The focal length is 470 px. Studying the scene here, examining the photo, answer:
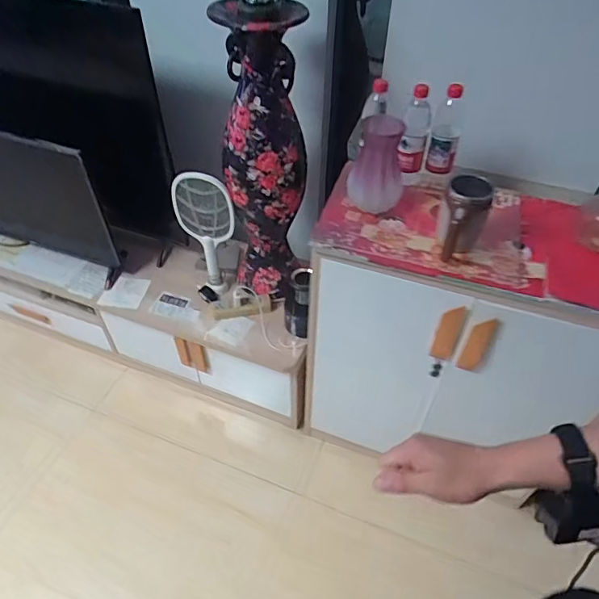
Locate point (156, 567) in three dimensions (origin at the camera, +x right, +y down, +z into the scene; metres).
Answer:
(-0.394, 0.738, 1.294)

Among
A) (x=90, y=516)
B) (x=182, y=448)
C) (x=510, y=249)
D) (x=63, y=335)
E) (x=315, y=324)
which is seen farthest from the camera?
(x=63, y=335)

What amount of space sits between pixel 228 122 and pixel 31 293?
0.97m

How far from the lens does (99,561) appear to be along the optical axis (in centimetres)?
131.6

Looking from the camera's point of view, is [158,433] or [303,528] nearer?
[303,528]

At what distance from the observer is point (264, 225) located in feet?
4.24

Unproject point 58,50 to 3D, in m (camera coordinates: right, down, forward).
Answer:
(-0.642, -0.663, 1.254)

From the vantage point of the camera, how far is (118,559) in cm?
131.8

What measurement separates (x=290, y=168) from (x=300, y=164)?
0.04 m

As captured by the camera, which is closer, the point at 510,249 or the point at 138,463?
the point at 510,249

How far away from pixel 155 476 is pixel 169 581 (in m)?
0.30

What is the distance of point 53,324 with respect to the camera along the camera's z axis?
1.76 meters

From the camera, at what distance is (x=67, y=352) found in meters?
1.78

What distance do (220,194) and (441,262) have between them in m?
0.61

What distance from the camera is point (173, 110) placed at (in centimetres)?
118.1

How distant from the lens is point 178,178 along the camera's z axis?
1.21 meters

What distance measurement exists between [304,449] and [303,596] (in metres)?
0.44

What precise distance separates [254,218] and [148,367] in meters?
0.79

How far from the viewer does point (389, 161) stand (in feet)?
3.24

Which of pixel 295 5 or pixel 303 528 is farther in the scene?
pixel 303 528

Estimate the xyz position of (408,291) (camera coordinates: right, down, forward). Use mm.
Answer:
(223, -16, 969)

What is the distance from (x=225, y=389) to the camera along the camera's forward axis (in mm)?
1589

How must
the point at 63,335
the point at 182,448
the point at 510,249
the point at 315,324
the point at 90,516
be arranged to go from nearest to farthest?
the point at 510,249 → the point at 315,324 → the point at 90,516 → the point at 182,448 → the point at 63,335
